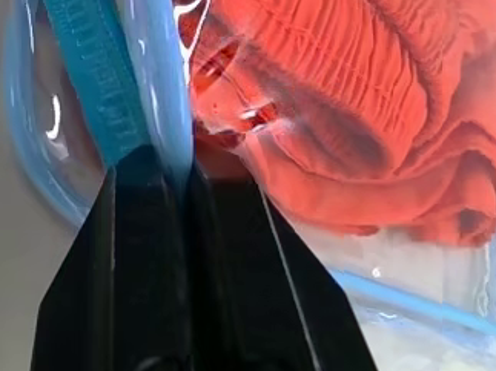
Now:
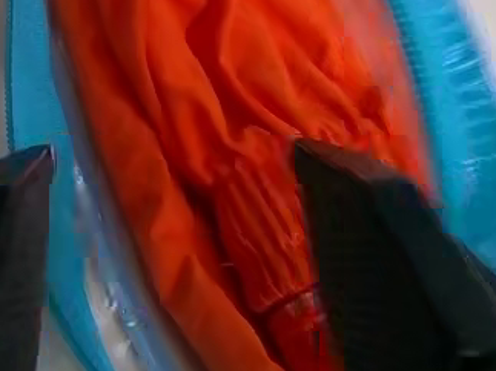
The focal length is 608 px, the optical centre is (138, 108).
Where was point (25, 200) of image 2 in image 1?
on the gripper
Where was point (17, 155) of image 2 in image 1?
on the gripper
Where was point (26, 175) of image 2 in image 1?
on the gripper
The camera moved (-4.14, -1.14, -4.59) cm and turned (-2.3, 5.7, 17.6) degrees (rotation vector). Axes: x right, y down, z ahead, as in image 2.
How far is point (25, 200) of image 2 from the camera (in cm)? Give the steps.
In image 1: it moves with the camera, so can't triangulate
Estimated depth: about 7.9 cm
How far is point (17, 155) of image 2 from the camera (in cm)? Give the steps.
In image 1: it moves with the camera, so can't triangulate
Estimated depth: about 9.3 cm
